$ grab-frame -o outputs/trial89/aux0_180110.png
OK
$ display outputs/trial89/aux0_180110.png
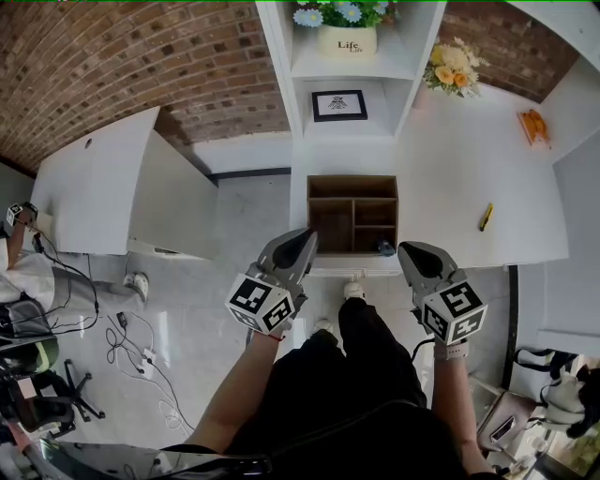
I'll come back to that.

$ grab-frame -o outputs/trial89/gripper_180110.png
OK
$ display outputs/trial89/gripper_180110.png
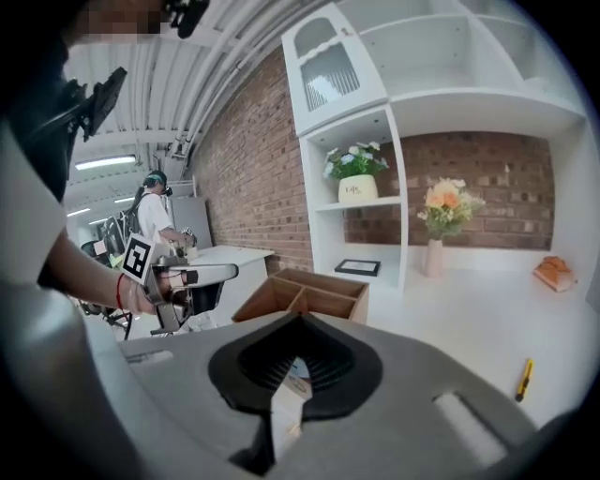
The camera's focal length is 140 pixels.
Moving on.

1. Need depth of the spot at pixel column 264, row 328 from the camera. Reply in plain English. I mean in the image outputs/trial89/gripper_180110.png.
Relative to the camera, the spot at pixel column 264, row 328 sits at a depth of 0.081 metres.
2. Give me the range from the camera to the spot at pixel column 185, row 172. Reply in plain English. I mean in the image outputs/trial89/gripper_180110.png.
The distance between the camera and the spot at pixel column 185, row 172 comes out to 2.695 metres.
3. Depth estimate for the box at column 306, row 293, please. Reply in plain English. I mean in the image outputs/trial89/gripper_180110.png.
The distance between the lens and the box at column 306, row 293 is 0.241 metres.
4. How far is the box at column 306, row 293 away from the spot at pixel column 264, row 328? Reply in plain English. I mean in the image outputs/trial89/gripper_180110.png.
The actual distance between the box at column 306, row 293 and the spot at pixel column 264, row 328 is close to 0.168 metres.
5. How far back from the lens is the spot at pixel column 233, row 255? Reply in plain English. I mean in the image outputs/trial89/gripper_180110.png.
The z-distance from the camera to the spot at pixel column 233, row 255 is 1.152 metres.
